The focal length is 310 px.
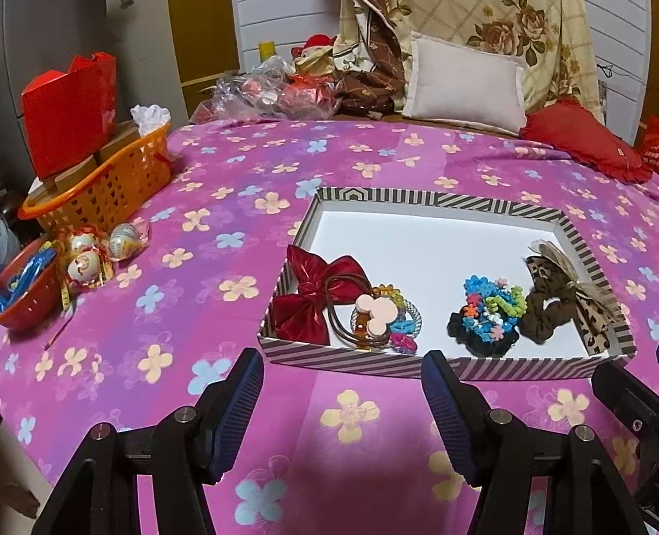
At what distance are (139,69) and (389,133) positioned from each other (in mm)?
1403

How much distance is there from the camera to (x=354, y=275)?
279mm

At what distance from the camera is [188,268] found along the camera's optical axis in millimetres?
338

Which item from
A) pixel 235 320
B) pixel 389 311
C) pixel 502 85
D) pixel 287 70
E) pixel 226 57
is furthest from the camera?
pixel 226 57

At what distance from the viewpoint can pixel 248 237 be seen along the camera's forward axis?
37.2 centimetres

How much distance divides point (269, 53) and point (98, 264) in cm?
106.2

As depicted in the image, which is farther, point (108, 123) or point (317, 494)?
point (108, 123)

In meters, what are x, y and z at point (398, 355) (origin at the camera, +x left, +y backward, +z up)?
(-0.045, -0.195, -0.058)

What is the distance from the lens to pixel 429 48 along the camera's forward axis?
82.3 centimetres

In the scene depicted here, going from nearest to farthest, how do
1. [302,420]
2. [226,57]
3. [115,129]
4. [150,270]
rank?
[302,420]
[150,270]
[115,129]
[226,57]

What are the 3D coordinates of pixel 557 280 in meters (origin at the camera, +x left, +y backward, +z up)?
(-0.224, -0.244, -0.010)

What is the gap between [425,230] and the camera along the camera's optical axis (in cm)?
35.1

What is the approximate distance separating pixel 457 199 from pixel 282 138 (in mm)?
455

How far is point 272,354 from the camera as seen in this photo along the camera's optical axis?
0.227 metres

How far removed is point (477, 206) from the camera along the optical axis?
0.345 metres

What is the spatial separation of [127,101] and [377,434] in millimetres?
1846

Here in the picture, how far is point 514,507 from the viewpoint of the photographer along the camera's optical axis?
0.130 ft

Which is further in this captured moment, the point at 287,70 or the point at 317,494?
the point at 287,70

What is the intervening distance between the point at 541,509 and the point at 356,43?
1186 mm

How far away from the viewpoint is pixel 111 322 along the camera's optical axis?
11.09 inches

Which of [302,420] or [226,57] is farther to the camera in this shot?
[226,57]

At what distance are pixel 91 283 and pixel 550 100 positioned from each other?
1327mm

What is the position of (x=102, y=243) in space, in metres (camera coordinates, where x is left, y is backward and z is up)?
(0.327, -0.355, 0.039)
